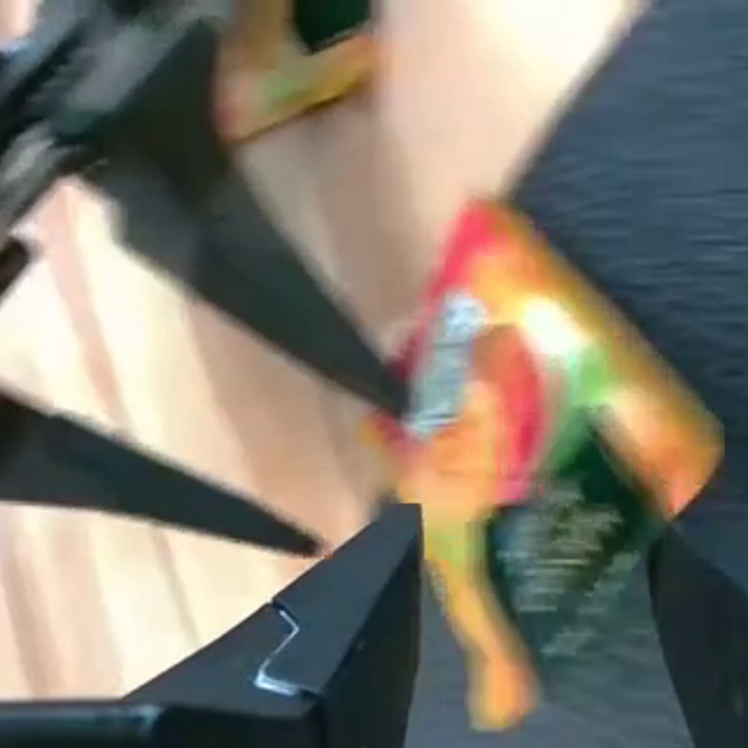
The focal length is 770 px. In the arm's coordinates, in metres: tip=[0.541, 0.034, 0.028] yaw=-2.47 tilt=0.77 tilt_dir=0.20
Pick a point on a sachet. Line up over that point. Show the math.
Sachet: pixel (539, 467)
Going straight down, the gripper lands at: (592, 535)
Gap right in the picture ≈ -0.011 m
Gap up in the picture ≈ 0.010 m
Picture right, in the arm's axes = (cos(yaw), sin(yaw)) = (cos(-2.47), sin(-2.47)) = (-0.783, -0.622)
Picture up, in the arm's axes = (-sin(yaw), cos(yaw)) = (0.622, -0.783)
Move = gap right × picture right + gap up × picture up = -0.011 × (-0.783, -0.622) + 0.010 × (0.622, -0.783) = (0.015, -0.001) m
New position = tip + move = (0.541, 0.034) + (0.015, -0.001) = (0.556, 0.033) m
Distance to move = √(0.015² + (-0.001)²) = 0.015 m
Lined up before the move (within 0.02 m)? 0.015 < 0.02, so yes
